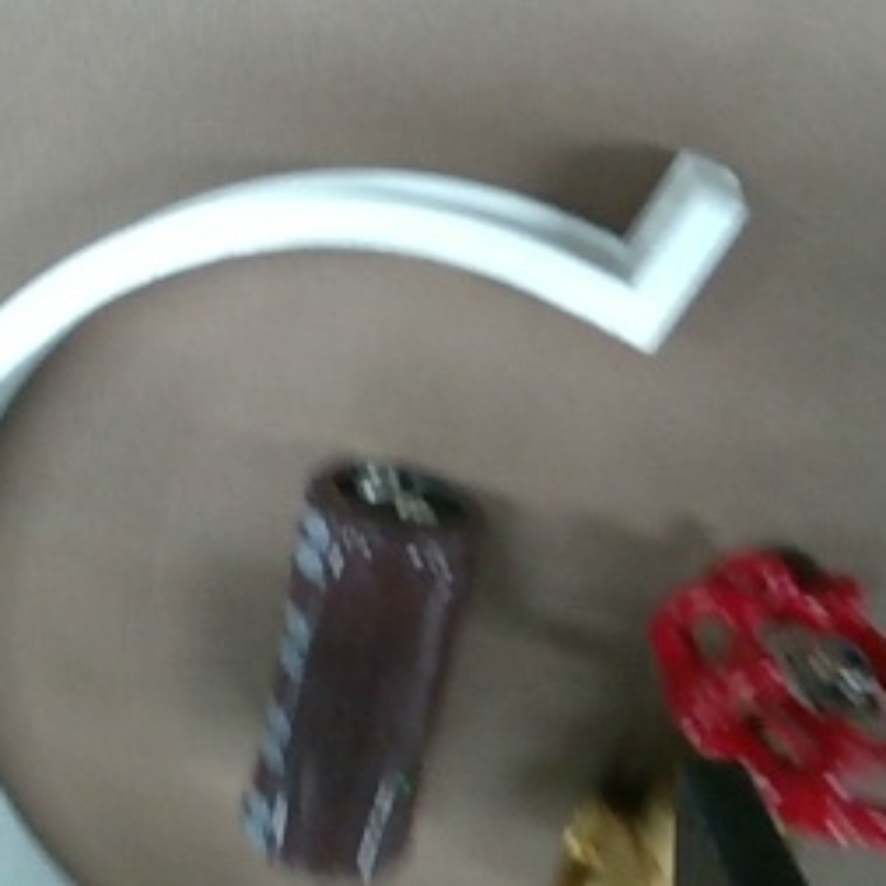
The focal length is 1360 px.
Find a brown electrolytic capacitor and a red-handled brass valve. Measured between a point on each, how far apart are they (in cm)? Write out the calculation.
Brown electrolytic capacitor: pixel (386, 534), depth ≈ 20.8 cm
Red-handled brass valve: pixel (786, 684), depth ≈ 19.1 cm
Offset across the image ≈ 6.0 cm
Depth offset = 20.8 - 19.1 = 1.7 cm
Straight-line distance = √(offset across the image² + depth offset²) = √(6.0² + 1.7²) = 6.2 cm
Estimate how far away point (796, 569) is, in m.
0.23
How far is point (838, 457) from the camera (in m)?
0.22
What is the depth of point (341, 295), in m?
0.22
